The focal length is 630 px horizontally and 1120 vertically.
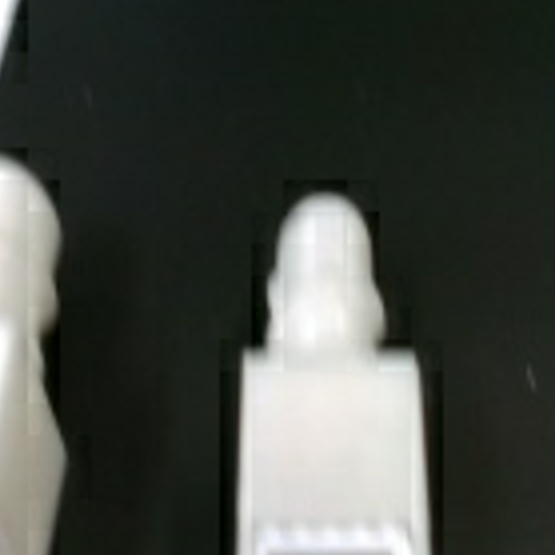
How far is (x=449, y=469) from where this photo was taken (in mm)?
140

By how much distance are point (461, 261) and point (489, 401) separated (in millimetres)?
23

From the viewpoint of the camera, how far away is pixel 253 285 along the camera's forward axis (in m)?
0.16

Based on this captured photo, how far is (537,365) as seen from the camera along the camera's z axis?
0.487 feet

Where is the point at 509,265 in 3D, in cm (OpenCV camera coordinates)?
(5.8, -0.2, 15.8)

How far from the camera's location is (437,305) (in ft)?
0.51

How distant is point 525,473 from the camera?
139 millimetres

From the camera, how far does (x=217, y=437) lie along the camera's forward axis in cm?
14.3

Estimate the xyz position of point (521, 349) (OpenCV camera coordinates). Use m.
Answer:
(0.058, 0.010, 0.150)

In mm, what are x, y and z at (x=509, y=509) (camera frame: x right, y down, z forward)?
(51, 29, 136)

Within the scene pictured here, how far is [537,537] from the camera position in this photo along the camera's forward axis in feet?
0.44

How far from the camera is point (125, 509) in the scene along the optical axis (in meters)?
0.14

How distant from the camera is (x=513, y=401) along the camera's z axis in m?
0.14
